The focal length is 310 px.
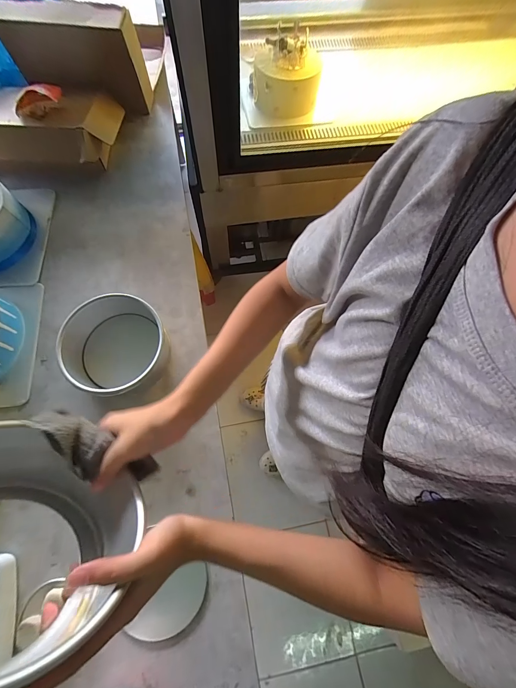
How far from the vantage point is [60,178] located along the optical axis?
0.72m

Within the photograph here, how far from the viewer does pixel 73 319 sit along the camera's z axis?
0.58m

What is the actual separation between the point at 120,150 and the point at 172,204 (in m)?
0.19

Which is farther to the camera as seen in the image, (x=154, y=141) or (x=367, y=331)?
(x=154, y=141)

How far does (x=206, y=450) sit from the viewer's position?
0.60m

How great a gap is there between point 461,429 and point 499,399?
2.9 cm

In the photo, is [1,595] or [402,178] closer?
[402,178]

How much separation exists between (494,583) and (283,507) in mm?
1169

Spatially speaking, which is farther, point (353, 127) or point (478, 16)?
point (478, 16)

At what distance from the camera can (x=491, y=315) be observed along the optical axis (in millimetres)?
160

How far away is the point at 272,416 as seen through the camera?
0.44 m

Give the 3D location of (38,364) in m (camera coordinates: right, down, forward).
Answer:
(-0.451, 0.041, 0.626)

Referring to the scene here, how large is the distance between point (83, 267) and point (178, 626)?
0.71m

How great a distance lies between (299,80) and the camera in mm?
879

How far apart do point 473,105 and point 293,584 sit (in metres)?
0.40

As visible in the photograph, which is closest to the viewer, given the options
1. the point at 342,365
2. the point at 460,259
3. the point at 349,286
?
the point at 460,259

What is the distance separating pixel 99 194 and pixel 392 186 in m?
0.77

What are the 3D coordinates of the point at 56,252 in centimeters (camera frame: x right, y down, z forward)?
(-46.4, -21.1, 69.6)

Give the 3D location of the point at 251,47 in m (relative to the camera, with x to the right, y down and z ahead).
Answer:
(-0.026, -1.145, 1.155)

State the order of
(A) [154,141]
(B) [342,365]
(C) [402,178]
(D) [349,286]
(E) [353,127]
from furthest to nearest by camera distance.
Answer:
(E) [353,127]
(A) [154,141]
(B) [342,365]
(D) [349,286]
(C) [402,178]

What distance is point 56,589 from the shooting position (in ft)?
1.69

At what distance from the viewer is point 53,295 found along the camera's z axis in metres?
0.66

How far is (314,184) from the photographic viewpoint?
3.101 feet
